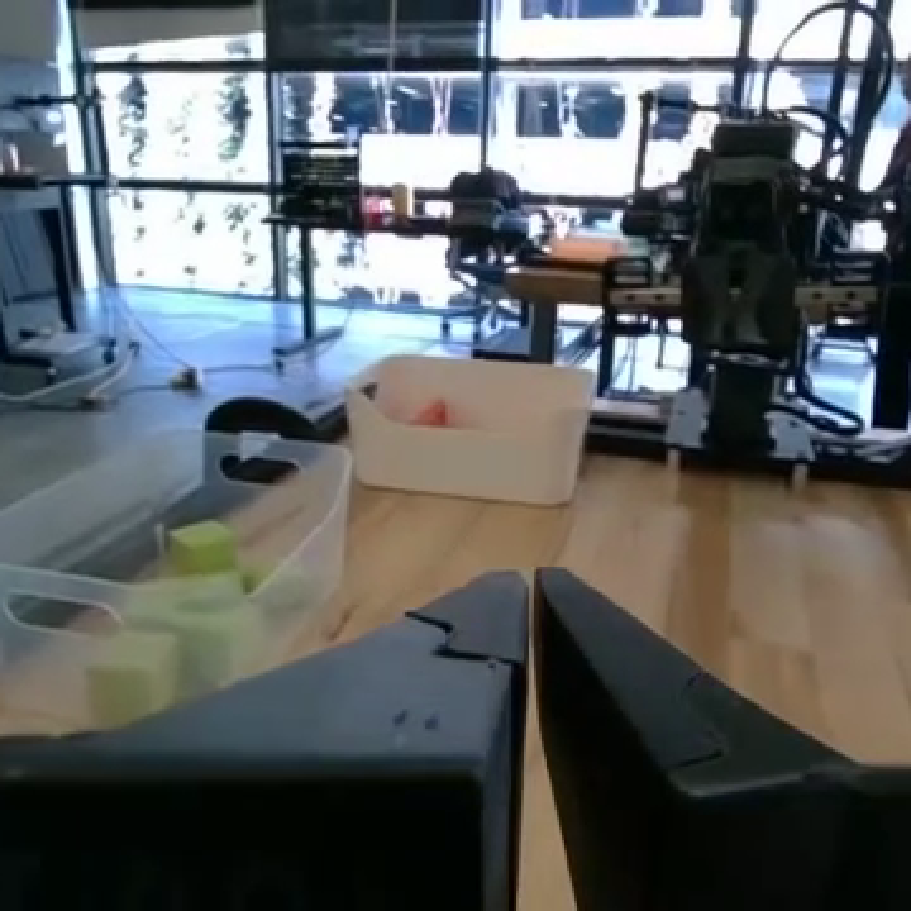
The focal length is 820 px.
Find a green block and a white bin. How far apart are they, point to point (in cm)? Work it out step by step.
Green block: pixel (132, 674), depth ≈ 35.9 cm
White bin: pixel (504, 456), depth ≈ 62.8 cm
Gap in the image plane ≈ 20.5 cm
Depth gap = 62.8 - 35.9 = 26.9 cm
Distance = √(gap in the image plane² + depth gap²) = √(20.5² + 26.9²) = 33.8 cm
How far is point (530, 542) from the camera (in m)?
0.576
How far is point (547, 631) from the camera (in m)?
0.089
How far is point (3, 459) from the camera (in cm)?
315.5
